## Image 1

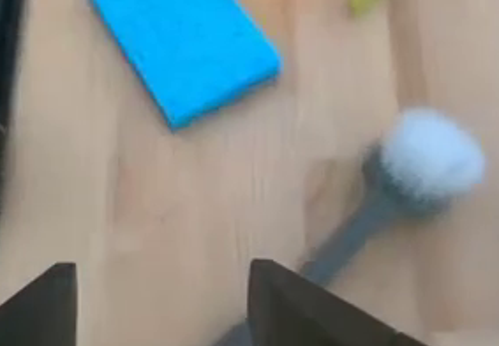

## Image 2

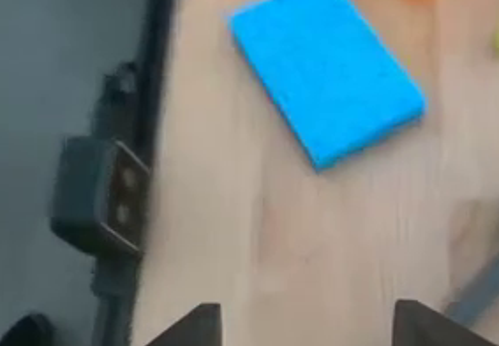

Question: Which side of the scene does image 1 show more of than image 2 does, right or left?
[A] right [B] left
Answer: A

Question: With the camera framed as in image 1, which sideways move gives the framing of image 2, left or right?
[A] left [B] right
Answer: A

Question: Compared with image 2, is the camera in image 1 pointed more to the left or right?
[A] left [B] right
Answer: B

